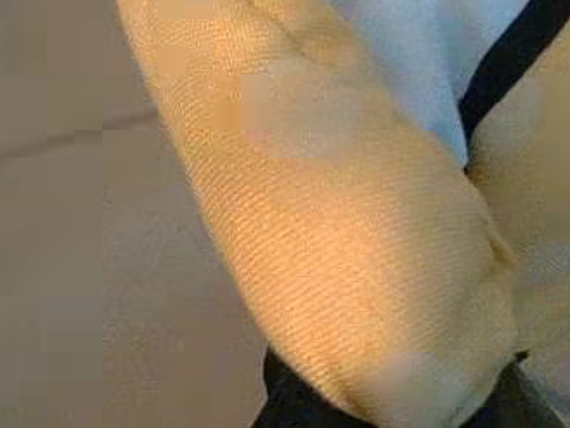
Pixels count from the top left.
- depth to the point at 241,30: 81 mm
- the point at 281,132 depth (from camera): 70 mm
- camera depth of the point at 283,193: 67 mm
- sensor-to-point at 285,340 distance: 65 mm
